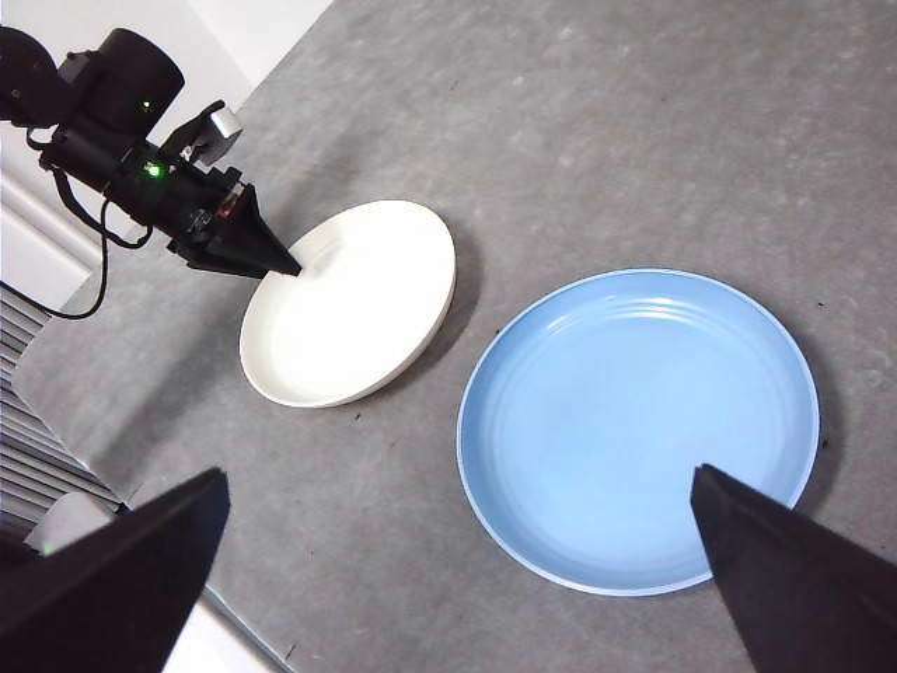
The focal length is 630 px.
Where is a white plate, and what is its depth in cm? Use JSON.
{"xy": [352, 300], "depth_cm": 53.4}
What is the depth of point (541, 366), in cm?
41.4
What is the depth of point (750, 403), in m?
0.349
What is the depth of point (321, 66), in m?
0.805
